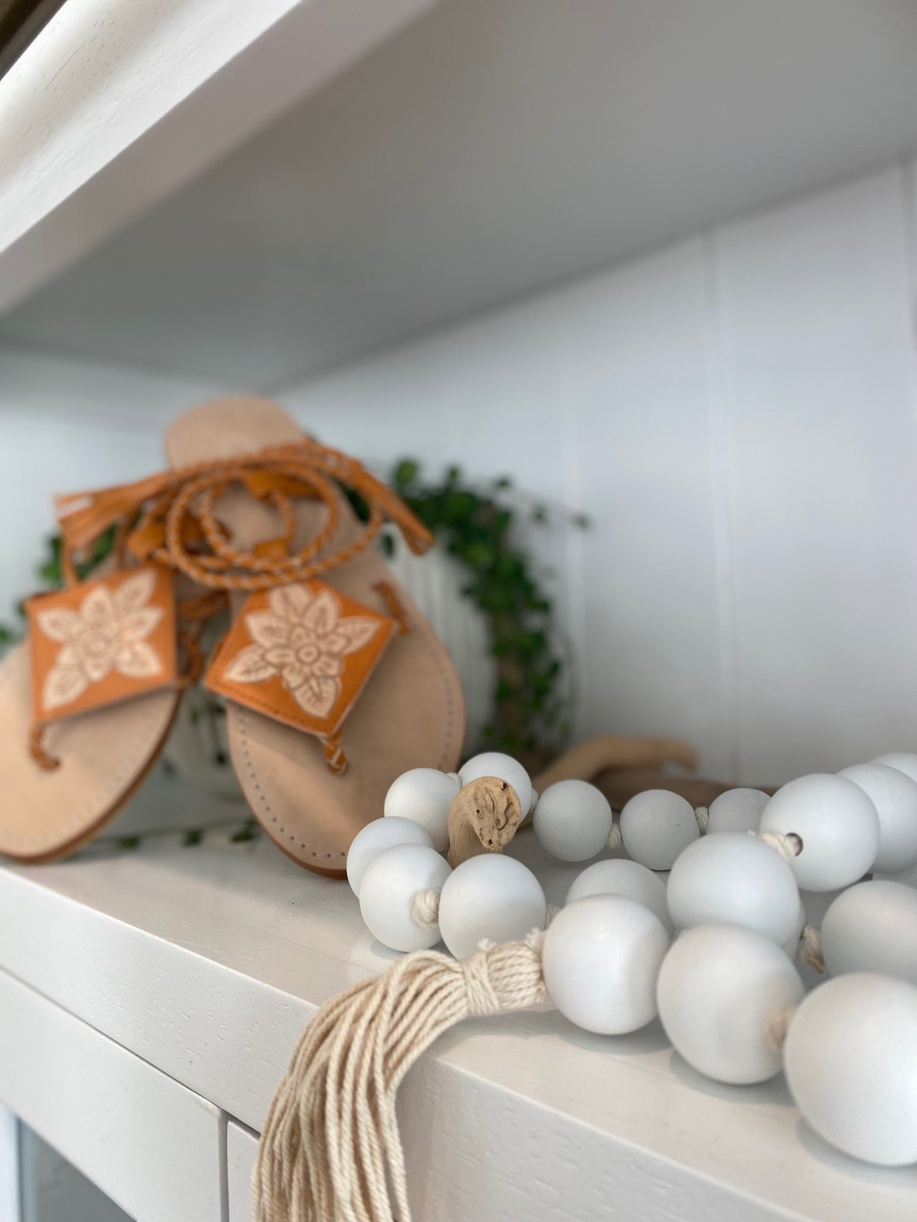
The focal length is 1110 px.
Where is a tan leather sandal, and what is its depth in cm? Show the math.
Position in the image: (317, 641)
Opposite edges: (265, 402), (342, 875)
Span in pixels = sqrt((342 - 265)^2 + (875 - 402)^2) = 479 px
Physical span ≈ 21.1 cm
Depth = focal length * physical span / span in pixels = 1110 * 21.1 / 479 = 48.9 cm
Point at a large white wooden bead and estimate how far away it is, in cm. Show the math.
Position in the image: (725, 1000)
Opposite edges: (719, 925), (732, 1082)
Span in pixels = sqrt((732 - 719)^2 + (1082 - 925)^2) = 158 px
Physical span ≈ 3.9 cm
Depth = focal length * physical span / span in pixels = 1110 * 3.9 / 158 = 27.4 cm
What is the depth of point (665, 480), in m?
0.71
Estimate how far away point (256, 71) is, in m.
0.39
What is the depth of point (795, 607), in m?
0.65
